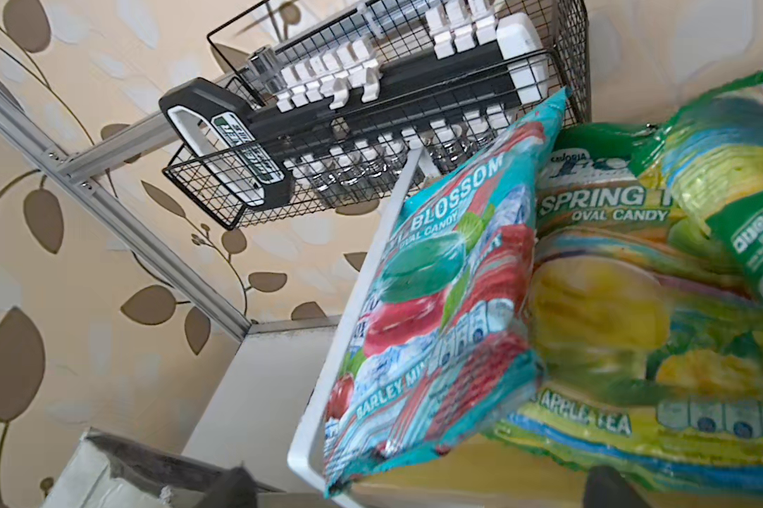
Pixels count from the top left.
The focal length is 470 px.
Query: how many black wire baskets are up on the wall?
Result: there's one black wire basket.
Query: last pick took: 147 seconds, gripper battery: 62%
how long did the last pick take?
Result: 147 seconds
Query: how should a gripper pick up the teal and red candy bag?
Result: grip it gently but firmly around the middle so the plastic doesn't tear and the candy doesn't spill.
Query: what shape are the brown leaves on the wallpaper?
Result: they're oval with pointed tips.
Query: How far forward of the tool tip is the teal-red packet near (430, 310), along the tool axis in cm?
Result: 9.2 centimeters in the pointing direction.
Query: How far ahead along the tool axis is the yellow-green packet near (643, 324) from the TCP in cm?
Result: About 6.5 centimeters.
Query: does the gripper need to shift right to line up with the yellow-green packet near (643, 324)
Result: Yes.
